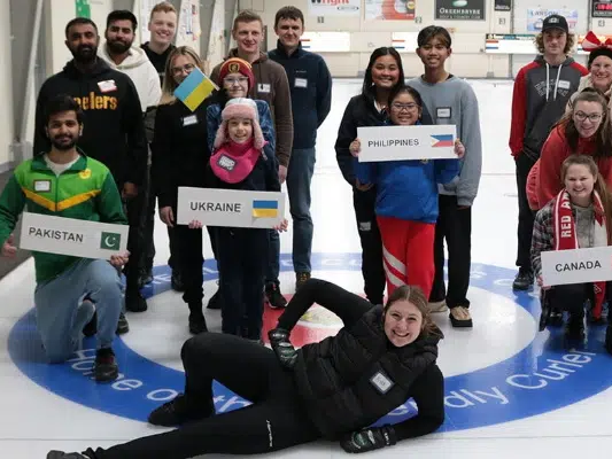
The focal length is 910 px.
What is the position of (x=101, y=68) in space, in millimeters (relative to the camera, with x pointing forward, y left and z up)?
(4647, 1026, 811)

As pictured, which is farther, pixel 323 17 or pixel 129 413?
pixel 323 17

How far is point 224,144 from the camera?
4229 mm

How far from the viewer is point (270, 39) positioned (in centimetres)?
3426

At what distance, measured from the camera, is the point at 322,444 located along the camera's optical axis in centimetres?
324

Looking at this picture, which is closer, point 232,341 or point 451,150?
point 232,341

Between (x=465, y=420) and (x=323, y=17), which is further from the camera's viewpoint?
(x=323, y=17)

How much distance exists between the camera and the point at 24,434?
11.0 ft

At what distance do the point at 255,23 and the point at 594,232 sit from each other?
81.4 inches

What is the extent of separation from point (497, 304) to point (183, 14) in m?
15.1

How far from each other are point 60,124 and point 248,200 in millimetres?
872

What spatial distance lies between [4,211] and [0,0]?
6.64 metres

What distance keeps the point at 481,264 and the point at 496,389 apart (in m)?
2.37

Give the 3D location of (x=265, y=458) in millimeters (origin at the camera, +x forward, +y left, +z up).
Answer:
(3137, 137, -784)

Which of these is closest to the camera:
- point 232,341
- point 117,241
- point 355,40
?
point 232,341

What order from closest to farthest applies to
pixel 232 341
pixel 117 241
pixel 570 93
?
pixel 232 341
pixel 117 241
pixel 570 93

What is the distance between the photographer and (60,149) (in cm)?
404

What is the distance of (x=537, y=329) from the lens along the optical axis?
15.1ft

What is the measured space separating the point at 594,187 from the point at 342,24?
3151cm

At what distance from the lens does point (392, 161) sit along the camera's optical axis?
444 cm

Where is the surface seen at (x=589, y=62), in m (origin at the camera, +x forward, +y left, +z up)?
(4.74, -1.49, 0.88)

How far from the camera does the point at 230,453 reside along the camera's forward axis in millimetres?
3101

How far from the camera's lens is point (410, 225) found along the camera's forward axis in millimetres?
4492
